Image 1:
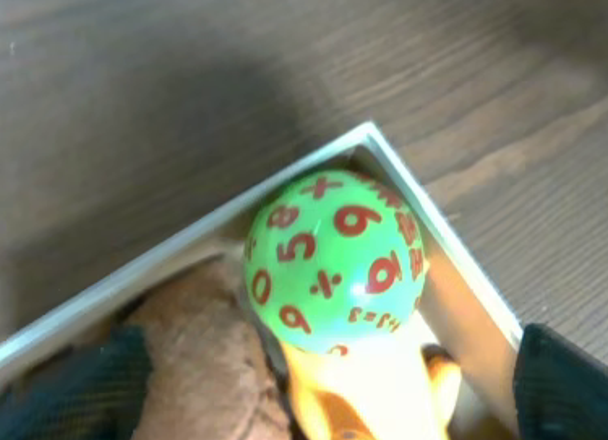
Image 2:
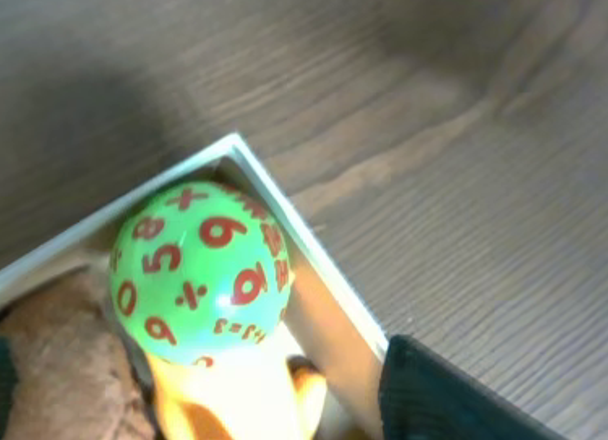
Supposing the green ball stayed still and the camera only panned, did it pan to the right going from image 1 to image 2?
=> yes
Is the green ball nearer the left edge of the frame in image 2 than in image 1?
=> yes
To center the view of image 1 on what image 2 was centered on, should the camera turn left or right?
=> right
